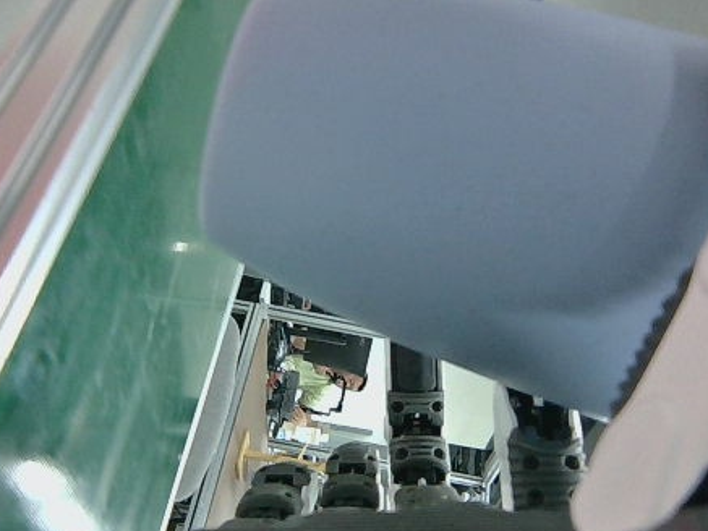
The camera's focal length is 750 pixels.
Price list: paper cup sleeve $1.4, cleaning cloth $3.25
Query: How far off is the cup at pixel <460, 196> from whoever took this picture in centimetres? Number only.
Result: 11.9
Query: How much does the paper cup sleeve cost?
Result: $1.4
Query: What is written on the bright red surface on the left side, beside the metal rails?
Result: That surface is green, with no writing visible.
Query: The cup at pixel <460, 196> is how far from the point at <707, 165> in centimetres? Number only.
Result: 3.6
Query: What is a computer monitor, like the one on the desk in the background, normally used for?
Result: It is used to display text and images from a computer.
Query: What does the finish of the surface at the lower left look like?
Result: It is smooth and glossy, with bright light reflecting off it.
